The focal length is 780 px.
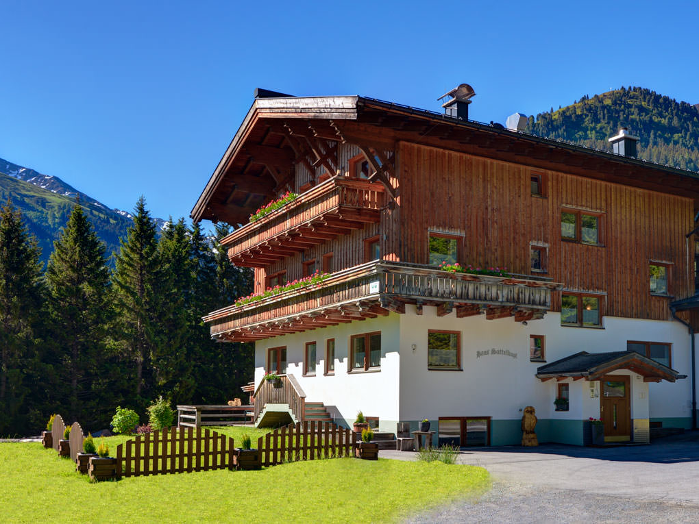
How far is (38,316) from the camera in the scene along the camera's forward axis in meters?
50.2

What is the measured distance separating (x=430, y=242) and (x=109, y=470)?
14568 mm

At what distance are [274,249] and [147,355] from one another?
19.8 metres

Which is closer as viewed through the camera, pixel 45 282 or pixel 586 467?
pixel 586 467

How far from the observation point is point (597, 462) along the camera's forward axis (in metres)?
21.9

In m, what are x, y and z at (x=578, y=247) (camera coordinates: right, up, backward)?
(9.23, 0.58, -31.52)

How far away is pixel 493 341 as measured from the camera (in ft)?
92.8

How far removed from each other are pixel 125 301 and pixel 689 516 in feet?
140

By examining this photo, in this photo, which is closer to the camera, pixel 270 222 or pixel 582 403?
pixel 582 403

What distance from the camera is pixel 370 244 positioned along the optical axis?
97.3 feet

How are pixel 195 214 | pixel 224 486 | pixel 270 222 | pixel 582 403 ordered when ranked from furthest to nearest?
pixel 195 214 → pixel 270 222 → pixel 582 403 → pixel 224 486

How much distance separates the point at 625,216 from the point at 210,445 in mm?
21692

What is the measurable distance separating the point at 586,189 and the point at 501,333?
26.1 feet

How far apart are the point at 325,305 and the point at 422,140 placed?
6.86 m

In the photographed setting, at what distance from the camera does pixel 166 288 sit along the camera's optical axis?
167ft

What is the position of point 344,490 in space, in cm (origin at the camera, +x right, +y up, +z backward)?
(-11, -465, -1584)

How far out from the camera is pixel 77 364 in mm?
50363

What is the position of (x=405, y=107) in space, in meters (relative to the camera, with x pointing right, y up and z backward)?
(1.87, 5.18, -26.14)

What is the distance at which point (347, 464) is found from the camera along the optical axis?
19439 millimetres

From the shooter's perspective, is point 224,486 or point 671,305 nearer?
point 224,486

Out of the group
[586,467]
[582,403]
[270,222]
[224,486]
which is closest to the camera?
[224,486]

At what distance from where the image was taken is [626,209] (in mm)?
33316

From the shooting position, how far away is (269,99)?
102ft
